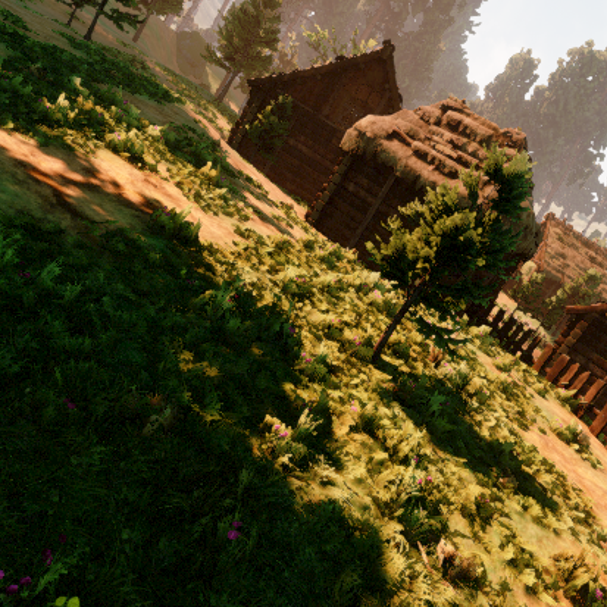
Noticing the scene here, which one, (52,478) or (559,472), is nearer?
(52,478)

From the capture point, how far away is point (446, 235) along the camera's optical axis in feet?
19.4

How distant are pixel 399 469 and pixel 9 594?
3202mm

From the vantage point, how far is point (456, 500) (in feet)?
16.4

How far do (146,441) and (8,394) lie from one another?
88 cm

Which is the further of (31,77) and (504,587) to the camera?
(31,77)

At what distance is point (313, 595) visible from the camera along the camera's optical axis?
313 centimetres

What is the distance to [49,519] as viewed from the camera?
2743mm

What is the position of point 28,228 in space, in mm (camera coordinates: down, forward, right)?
(-789, 5154, -2764)

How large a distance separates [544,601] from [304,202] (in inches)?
739

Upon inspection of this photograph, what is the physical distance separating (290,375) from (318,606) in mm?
2704

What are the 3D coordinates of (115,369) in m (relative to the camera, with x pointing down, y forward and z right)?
(0.52, 4.06, -1.49)

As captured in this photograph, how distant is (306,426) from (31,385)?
82.5 inches

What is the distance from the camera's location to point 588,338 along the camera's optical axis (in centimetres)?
1614

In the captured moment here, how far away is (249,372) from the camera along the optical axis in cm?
503

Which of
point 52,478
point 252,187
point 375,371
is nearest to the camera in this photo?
point 52,478

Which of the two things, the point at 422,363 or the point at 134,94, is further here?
the point at 134,94

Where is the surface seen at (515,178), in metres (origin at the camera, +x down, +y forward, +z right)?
(-1.66, 5.83, 2.80)

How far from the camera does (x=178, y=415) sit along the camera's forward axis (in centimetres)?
390

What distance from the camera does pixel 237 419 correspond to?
422 cm

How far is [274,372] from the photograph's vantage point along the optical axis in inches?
212

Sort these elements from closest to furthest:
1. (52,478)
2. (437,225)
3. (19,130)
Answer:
1. (52,478)
2. (437,225)
3. (19,130)

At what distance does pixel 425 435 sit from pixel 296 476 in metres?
2.50
